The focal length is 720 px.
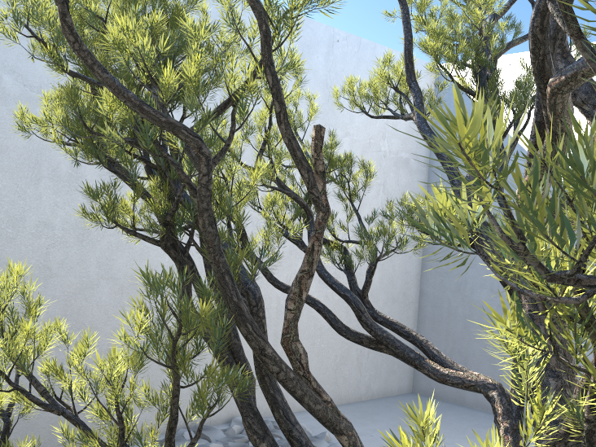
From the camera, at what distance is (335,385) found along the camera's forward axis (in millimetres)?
5352

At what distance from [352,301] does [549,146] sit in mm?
1531

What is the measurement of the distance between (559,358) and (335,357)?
16.5 ft

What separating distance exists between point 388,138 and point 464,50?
3568 millimetres

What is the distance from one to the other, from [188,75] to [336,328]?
106cm

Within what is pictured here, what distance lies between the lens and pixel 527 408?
1.73 ft

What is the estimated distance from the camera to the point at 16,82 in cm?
372

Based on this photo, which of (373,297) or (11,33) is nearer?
(11,33)

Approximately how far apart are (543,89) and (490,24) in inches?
36.8

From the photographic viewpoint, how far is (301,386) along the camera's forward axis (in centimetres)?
107

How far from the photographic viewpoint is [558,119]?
1.32 meters

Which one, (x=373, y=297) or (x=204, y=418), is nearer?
(x=204, y=418)

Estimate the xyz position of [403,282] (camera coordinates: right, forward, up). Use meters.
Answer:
(0.86, 5.84, -0.48)

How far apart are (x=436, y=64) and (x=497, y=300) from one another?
3.55 m

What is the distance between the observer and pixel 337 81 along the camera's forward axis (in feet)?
17.2

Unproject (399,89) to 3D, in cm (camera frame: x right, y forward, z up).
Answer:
(29, 203, 38)

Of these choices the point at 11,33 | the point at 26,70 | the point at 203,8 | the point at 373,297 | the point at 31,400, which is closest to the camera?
the point at 31,400

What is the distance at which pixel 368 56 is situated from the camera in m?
5.45

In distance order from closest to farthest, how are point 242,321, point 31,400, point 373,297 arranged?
point 242,321, point 31,400, point 373,297

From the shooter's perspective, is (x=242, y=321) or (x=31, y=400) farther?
(x=31, y=400)

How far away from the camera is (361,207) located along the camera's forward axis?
5465 mm

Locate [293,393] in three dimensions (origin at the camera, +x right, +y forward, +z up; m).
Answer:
(-0.01, 1.07, -0.25)

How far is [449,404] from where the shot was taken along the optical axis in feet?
18.4
